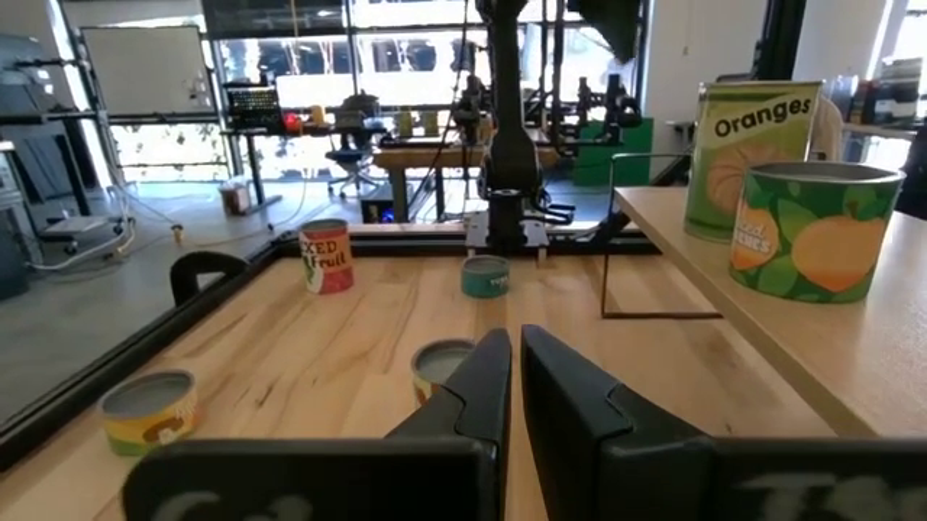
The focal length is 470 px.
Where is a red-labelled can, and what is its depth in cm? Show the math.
Location: (326, 259)
Endpoints: (321, 221), (332, 293)
Span in the image = √((332 - 321)² + (293 - 221)²) = 73 px
Actual span ≈ 9.5 cm
Distance = focal length · actual span / span in the image = 470 · 9.5 / 73 = 61.2 cm
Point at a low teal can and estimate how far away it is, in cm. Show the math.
Location: (484, 272)
Endpoints: (461, 276), (509, 276)
Span in the image = 509 - 461 = 48 px
Actual span ≈ 6.0 cm
Distance = focal length · actual span / span in the image = 470 · 6.0 / 48 = 58.8 cm
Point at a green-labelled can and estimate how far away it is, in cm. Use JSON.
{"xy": [816, 207], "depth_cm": 20.9}
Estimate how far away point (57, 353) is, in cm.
210.0
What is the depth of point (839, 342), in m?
0.191
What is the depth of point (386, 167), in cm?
196.2
